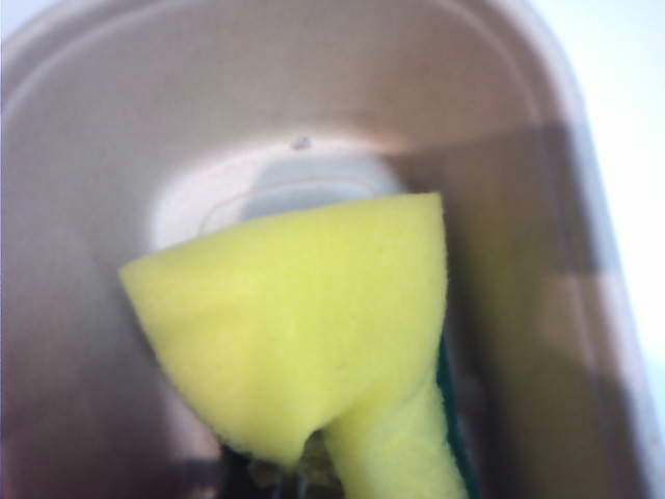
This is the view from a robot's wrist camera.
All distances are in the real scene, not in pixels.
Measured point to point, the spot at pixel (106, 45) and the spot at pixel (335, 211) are 5 cm apart.
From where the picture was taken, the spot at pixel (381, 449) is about 9 cm away.
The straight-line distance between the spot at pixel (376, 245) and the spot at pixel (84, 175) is 7 cm.
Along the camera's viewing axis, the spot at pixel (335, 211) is 9 cm out.
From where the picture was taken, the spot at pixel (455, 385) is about 12 cm away.
